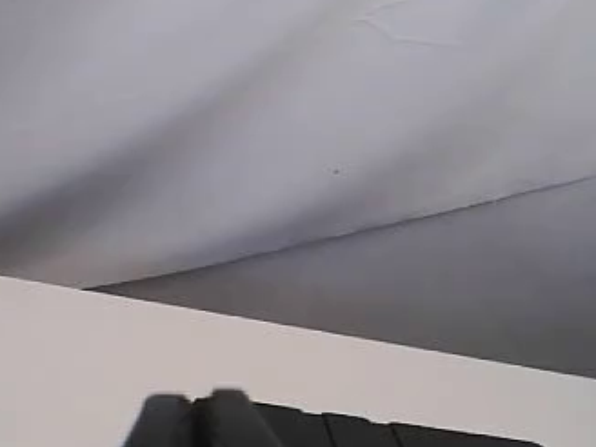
Along the viewing direction, how far away is pixel (x=513, y=71)?
[A] 55.4 centimeters
[B] 99.6 centimeters
Answer:
[B]
Hey, which is nearer the camera, pixel (x=382, y=135) or pixel (x=115, y=311)?
[A] pixel (x=382, y=135)
[B] pixel (x=115, y=311)
Answer:
[B]
Give me the depth of pixel (x=99, y=195).
[A] 57.6 centimeters
[B] 33.7 centimeters
[C] 167.9 centimeters
[D] 98.3 centimeters
Answer:
[D]
Does pixel (x=317, y=158) fall at a range of less than 250 centimeters from the camera?
[A] Yes
[B] No
Answer:
[A]
Could you estimate how far pixel (x=506, y=271) is from the camera?
[A] 107.0 centimeters
[B] 422.3 centimeters
[C] 169.1 centimeters
[D] 267.2 centimeters
Answer:
[A]
Using depth, how far is pixel (x=382, y=135) from pixel (x=386, y=37)?
[A] 15.0 centimeters
[B] 10.4 centimeters
Answer:
[B]
Guess how far pixel (x=386, y=37) is from the lens.
[A] 267.7 centimeters
[B] 161.0 centimeters
[C] 96.8 centimeters
Answer:
[C]
